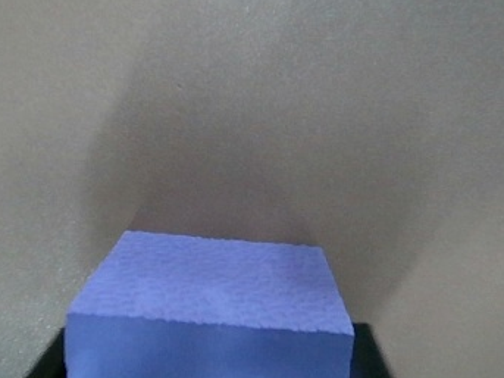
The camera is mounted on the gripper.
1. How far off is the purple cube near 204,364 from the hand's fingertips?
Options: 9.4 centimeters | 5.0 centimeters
5.0 centimeters
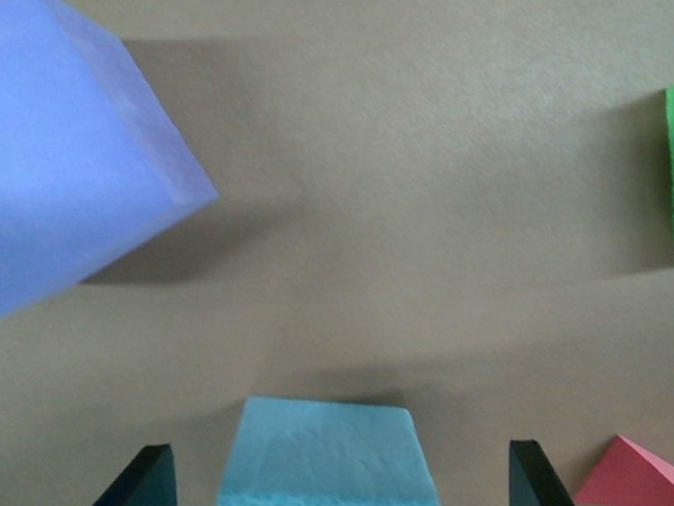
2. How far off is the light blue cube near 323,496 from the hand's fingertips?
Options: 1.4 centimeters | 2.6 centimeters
1.4 centimeters
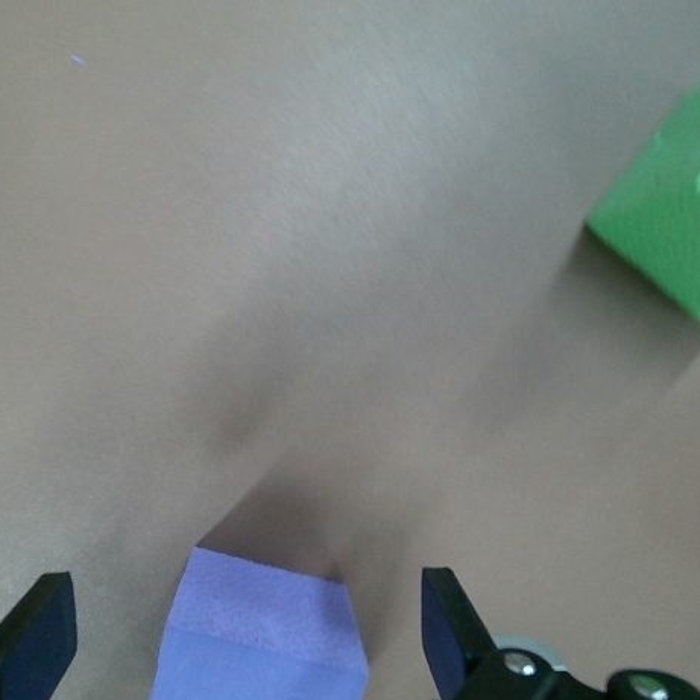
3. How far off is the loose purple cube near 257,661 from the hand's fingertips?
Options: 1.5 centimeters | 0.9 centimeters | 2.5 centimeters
2.5 centimeters
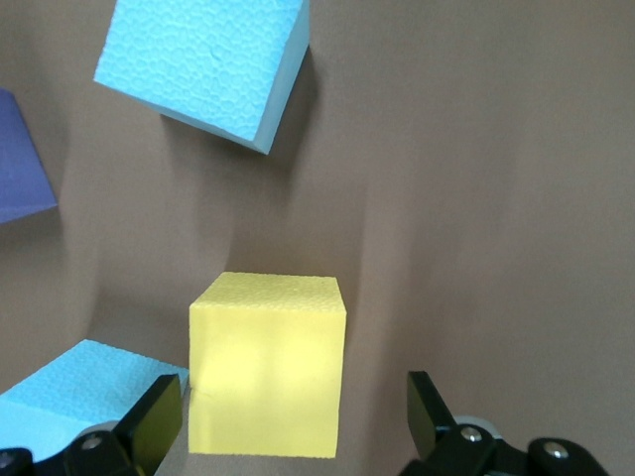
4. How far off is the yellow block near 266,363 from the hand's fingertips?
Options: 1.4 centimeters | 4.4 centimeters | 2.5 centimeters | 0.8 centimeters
2.5 centimeters
